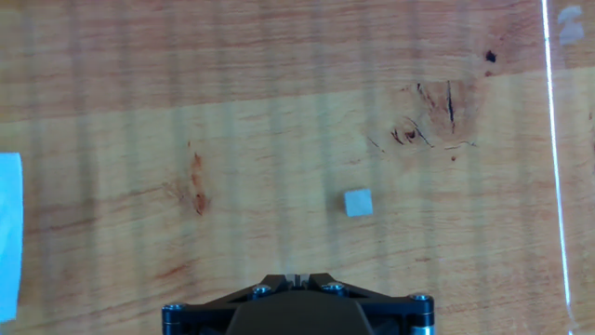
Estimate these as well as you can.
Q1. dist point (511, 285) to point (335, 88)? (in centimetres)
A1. Around 21.7 centimetres

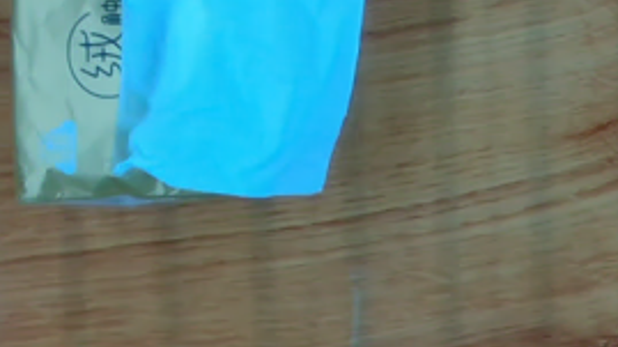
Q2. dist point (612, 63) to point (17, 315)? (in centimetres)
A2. Around 27.6 centimetres

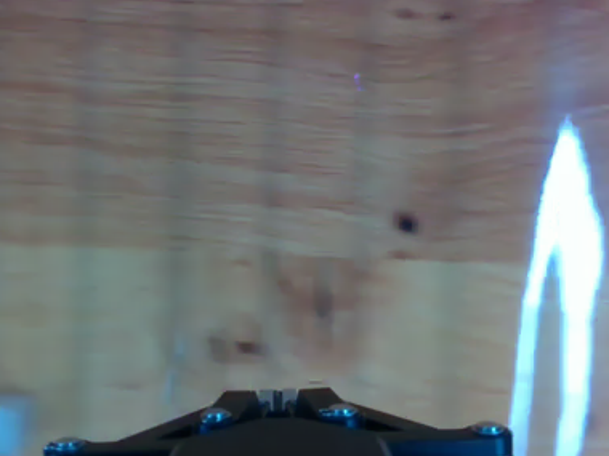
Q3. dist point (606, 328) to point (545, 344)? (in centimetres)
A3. Around 2.7 centimetres

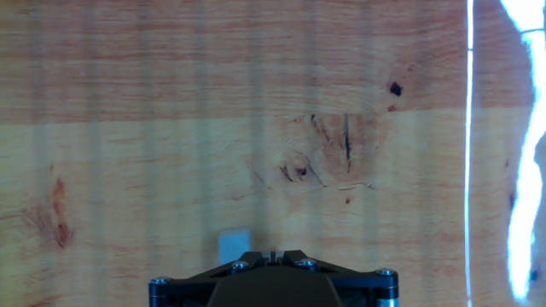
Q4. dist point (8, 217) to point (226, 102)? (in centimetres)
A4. Around 18.4 centimetres

